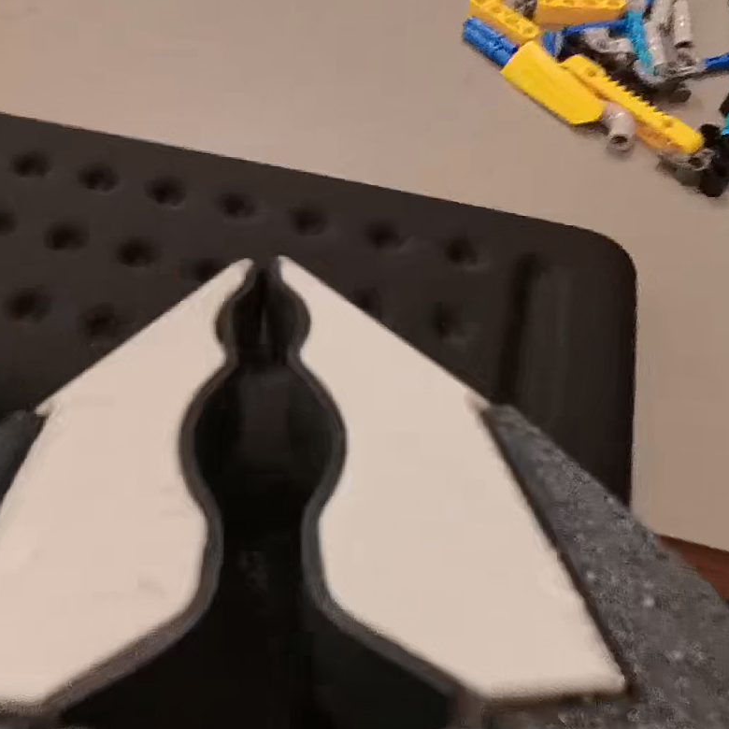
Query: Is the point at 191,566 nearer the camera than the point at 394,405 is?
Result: yes
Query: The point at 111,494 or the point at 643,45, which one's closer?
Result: The point at 111,494.
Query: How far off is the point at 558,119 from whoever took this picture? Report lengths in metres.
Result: Its depth is about 0.268 meters.
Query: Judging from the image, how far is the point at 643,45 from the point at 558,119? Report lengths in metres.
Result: They're about 0.044 meters apart.
